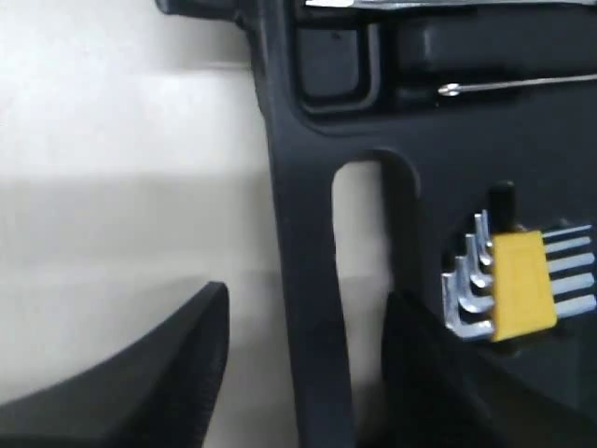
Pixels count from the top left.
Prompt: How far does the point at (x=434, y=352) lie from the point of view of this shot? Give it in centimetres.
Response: Somewhere near 8.6cm.

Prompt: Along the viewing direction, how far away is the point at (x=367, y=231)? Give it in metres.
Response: 0.148m or so.

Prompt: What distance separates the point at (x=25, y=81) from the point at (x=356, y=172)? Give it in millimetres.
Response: Looks like 94mm.

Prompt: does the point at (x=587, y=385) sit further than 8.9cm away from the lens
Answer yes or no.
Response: Yes

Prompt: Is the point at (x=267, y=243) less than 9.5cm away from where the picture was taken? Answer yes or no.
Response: No

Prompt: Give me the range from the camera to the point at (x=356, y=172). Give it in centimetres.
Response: Approximately 14.5cm.

